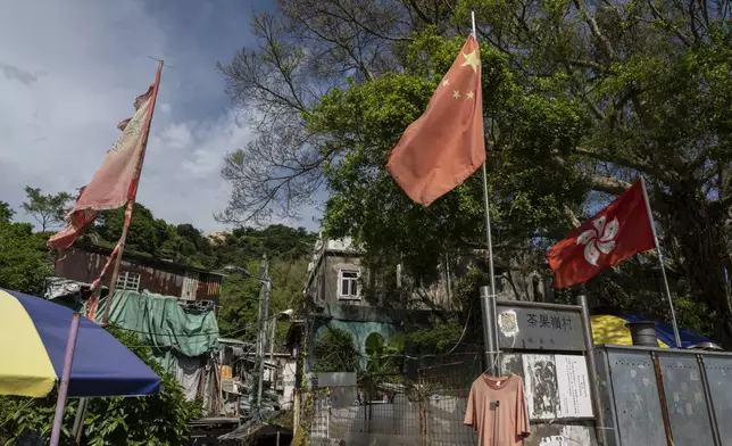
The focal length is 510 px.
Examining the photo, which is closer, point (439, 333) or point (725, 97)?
point (725, 97)

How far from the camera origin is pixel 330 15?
15.5m

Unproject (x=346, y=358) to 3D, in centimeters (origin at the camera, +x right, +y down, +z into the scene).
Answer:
(-79, 542, 2047)

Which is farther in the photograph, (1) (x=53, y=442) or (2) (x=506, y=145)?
(2) (x=506, y=145)

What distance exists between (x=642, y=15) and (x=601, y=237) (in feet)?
25.6

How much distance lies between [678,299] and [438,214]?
36.9ft

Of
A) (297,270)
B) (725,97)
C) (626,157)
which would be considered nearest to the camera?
(725,97)

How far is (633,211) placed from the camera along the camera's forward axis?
311 inches

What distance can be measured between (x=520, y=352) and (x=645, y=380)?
148 centimetres

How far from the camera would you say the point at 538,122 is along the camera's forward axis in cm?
1031

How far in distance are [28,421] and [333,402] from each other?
22.3 ft

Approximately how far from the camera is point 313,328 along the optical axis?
20984mm

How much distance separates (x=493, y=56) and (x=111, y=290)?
773 cm

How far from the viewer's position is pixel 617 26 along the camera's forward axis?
496 inches

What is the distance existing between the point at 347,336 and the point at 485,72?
13811 millimetres

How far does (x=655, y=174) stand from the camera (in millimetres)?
11188

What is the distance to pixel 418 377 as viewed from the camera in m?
8.32

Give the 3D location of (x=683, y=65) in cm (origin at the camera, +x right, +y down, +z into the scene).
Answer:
(575, -285, 927)

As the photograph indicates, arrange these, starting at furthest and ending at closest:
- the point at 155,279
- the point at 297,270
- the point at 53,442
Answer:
the point at 297,270 > the point at 155,279 > the point at 53,442

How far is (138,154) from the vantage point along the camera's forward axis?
22.9ft

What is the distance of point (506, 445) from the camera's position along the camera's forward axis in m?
4.64

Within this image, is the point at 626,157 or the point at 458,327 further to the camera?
the point at 458,327

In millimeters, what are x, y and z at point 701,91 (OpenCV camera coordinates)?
(6096, -2383, 9305)
